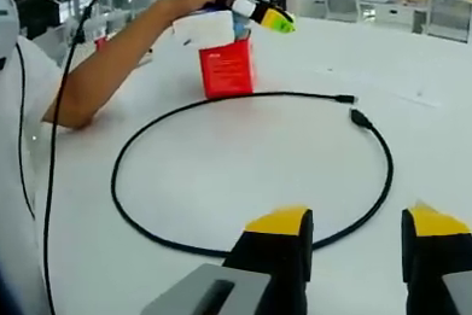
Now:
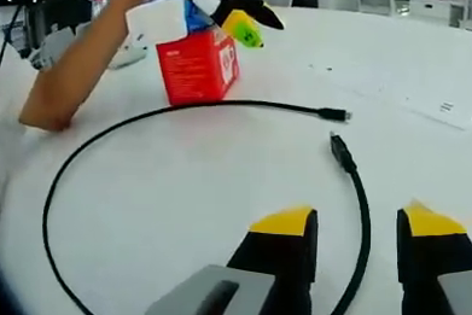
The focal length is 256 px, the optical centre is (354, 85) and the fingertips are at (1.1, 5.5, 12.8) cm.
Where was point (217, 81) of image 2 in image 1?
[251, 76]
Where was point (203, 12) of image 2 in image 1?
[243, 16]
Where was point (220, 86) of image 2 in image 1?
[252, 81]
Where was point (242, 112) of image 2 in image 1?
[273, 102]
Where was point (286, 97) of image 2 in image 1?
[304, 88]
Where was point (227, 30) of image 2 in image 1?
[266, 25]
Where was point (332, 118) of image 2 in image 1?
[346, 102]
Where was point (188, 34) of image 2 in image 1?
[234, 41]
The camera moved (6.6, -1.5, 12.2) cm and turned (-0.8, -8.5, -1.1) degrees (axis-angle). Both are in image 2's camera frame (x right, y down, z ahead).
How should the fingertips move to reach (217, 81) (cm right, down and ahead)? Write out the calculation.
Same point in image 1: (251, 76)
Lens distortion: too large to triangulate
Depth ≈ 29.4 cm
Right of the camera ≈ -17.4 cm
Down from the camera ≈ -0.5 cm
Offset = (right, down, depth) − fingertips = (-17.4, -0.5, 29.4) − (1.1, 5.5, 12.8) = (-18.5, -6.0, 16.6) cm
Would the fingertips close on that exact spot? no
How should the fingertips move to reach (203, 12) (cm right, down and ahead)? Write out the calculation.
Same point in image 1: (243, 16)
Lens distortion: too large to triangulate
Depth ≈ 25.2 cm
Right of the camera ≈ -17.5 cm
Down from the camera ≈ -8.5 cm
Offset = (right, down, depth) − fingertips = (-17.5, -8.5, 25.2) − (1.1, 5.5, 12.8) = (-18.6, -14.0, 12.4) cm
Would the fingertips close on that exact spot? no
